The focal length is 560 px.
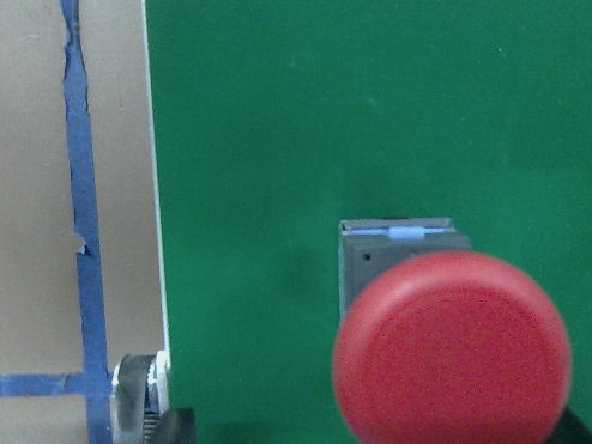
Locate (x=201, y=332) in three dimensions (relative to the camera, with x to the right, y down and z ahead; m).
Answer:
(-0.027, 0.032, 0.162)

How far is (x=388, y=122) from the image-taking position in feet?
0.506

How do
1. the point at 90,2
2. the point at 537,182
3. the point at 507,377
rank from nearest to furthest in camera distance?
the point at 507,377, the point at 537,182, the point at 90,2

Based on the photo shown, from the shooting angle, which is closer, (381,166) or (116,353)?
(381,166)

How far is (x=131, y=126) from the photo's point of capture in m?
0.227

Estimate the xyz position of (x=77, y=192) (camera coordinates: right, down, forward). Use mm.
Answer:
(-89, -12, 231)

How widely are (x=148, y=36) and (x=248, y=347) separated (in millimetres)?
91

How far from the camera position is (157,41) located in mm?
152

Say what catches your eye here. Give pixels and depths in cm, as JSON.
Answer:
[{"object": "red cap", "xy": [451, 369], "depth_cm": 9.9}]

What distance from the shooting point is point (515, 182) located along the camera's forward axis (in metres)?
0.155

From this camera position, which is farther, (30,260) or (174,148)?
(30,260)

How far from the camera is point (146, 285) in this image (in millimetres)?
235

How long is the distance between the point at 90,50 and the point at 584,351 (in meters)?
0.206

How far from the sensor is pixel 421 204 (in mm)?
157

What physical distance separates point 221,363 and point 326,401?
1.30 inches

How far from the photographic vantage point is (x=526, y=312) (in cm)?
9.8

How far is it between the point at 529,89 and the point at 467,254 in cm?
7.3

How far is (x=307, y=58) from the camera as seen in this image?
0.152m
